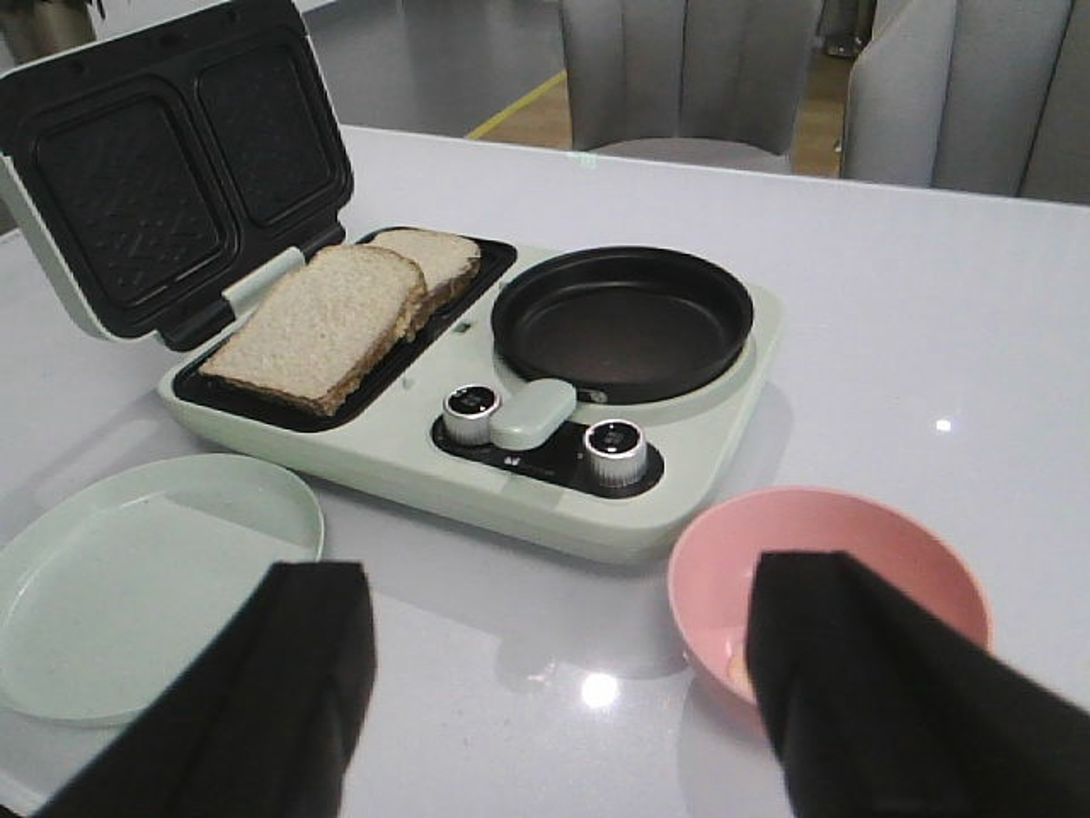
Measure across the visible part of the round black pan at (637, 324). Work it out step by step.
Physical size ≈ 15.7 cm
Edge pixels: (493, 325), (750, 325)
Apparent size = 750 − 493 = 257 px
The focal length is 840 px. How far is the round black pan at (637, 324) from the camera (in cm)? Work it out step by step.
Distance from the camera = focal length × physical size / apparent size = 840 × 15.7 / 257 = 51.3 cm
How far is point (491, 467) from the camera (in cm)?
44.2
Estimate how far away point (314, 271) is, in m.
0.570
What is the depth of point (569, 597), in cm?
44.5
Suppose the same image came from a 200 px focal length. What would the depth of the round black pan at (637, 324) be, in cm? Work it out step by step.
Distance from the camera = focal length × physical size / apparent size = 200 × 15.7 / 257 = 12.2 cm
